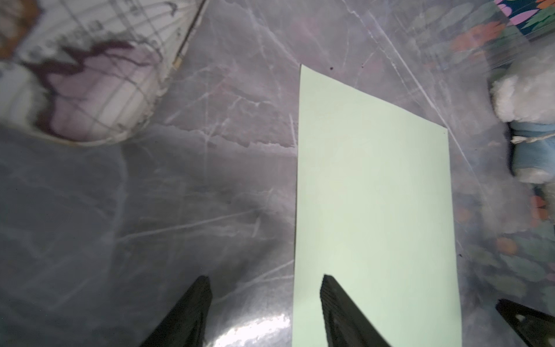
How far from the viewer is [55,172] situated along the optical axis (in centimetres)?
7.5

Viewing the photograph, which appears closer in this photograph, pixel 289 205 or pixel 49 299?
pixel 49 299

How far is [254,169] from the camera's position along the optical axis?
0.381ft

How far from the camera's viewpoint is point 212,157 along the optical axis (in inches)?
4.14

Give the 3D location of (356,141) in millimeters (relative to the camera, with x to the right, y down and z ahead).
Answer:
(63, -24, 160)

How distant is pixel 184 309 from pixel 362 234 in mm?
131

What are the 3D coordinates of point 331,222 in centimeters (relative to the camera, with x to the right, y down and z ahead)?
(3.7, 3.2, 14.0)

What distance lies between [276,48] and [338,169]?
0.295 ft

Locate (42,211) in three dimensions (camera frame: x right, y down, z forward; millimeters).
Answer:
(-92, 14, 72)

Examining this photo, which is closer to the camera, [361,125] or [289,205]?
[289,205]

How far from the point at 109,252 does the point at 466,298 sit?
1.061 ft

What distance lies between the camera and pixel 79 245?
7.6 cm

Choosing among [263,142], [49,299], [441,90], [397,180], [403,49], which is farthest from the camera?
[441,90]

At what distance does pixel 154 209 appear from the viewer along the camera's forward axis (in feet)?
0.30

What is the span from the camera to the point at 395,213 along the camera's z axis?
17.5 centimetres

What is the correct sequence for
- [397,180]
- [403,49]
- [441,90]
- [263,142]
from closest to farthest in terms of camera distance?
[263,142]
[397,180]
[403,49]
[441,90]

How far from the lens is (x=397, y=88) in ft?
0.65

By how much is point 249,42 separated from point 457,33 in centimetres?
31.9

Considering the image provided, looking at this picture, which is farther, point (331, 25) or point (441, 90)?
point (441, 90)

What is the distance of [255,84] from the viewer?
0.397 feet

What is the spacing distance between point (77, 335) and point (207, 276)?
0.05 m

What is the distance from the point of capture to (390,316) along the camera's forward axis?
0.16 meters

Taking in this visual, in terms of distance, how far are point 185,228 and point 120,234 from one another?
27 mm
